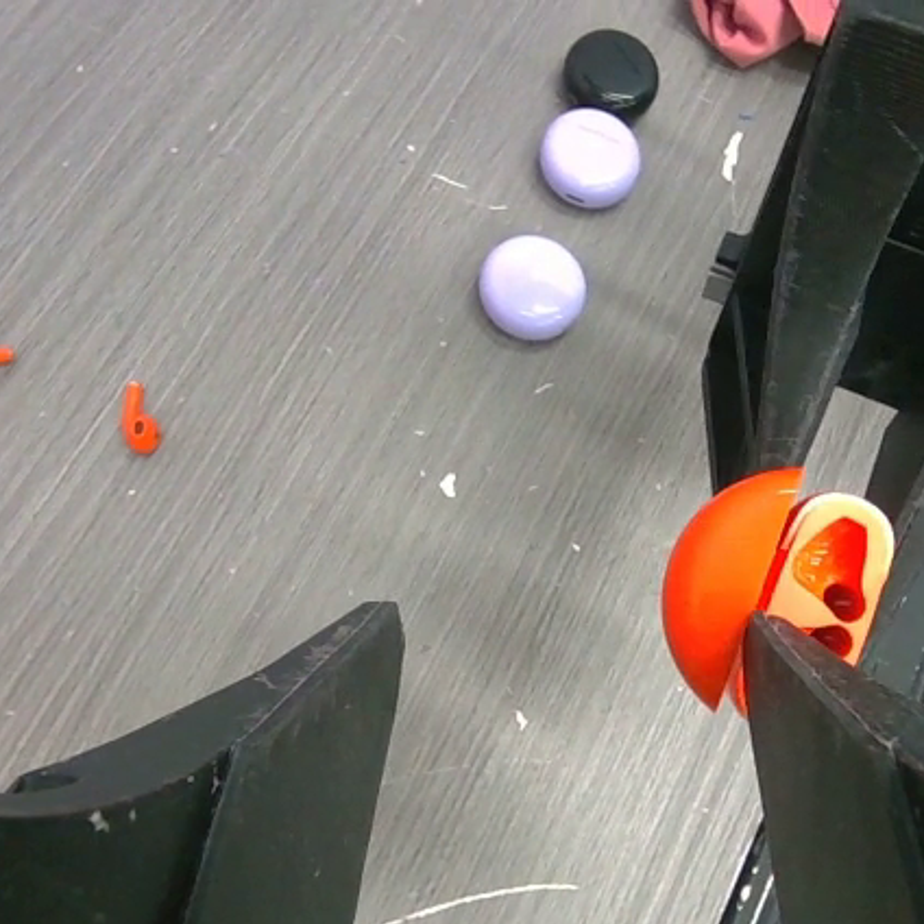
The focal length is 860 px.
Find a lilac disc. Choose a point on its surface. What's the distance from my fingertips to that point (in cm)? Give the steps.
Where the fingertips would meet: pixel (567, 624), depth ≈ 14.9 cm
Lilac disc: pixel (532, 277), depth ≈ 38.8 cm
Ahead = object depth - fingertip depth = 38.8 - 14.9 = 23.9 cm
Right of the fingertips ≈ -1.9 cm
Down from the fingertips ≈ -13.0 cm
Distance = sqrt(ahead^2 + right^2 + down^2) = sqrt(23.9^2 + (-1.9)^2 + (-13.0)^2) = 27.3 cm
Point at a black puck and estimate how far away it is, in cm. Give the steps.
Position in the image: (611, 66)
Edges: (565, 58), (657, 85)
Size in pixels = sqrt((657 - 565)^2 + (85 - 58)^2) = 96 px
Physical size ≈ 4.8 cm
Depth = focal length * physical size / size in pixels = 860 * 4.8 / 96 = 43.0 cm
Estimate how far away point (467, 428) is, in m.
0.388
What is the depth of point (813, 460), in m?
0.419
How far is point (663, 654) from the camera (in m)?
0.382
